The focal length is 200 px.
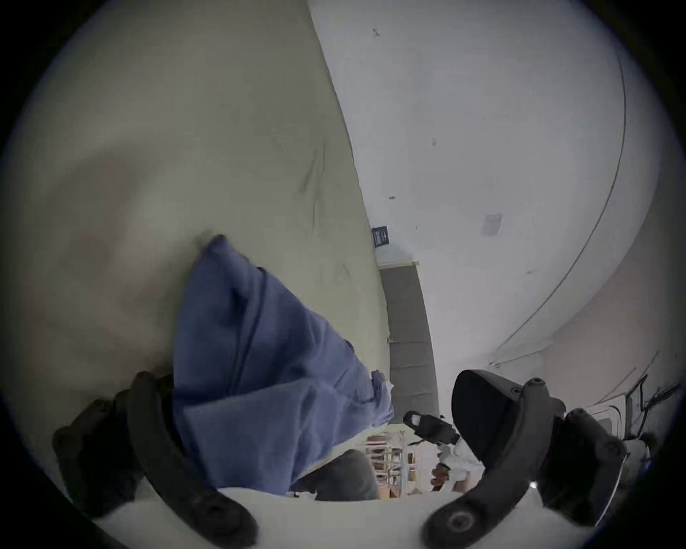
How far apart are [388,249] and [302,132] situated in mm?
1352

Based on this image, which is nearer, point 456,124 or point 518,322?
point 456,124

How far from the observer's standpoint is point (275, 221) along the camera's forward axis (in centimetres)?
17.7

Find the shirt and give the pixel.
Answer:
(260, 353)

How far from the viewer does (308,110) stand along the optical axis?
0.927ft

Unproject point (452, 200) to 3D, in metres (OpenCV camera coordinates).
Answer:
(0.722, -0.494, 1.163)

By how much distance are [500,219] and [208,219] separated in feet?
5.726

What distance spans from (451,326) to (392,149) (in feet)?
7.160

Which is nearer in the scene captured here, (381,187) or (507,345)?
(381,187)

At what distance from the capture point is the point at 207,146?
0.305 ft

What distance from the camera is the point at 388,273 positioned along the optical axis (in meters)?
1.544

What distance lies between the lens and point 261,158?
153 mm

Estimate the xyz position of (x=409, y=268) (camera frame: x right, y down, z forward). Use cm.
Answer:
(51.5, -5.2, 153.6)

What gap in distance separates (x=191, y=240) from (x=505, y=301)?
2785 mm

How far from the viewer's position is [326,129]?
0.405m

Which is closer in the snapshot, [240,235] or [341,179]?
[240,235]

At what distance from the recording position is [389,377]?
1.037 metres

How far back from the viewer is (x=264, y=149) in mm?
157
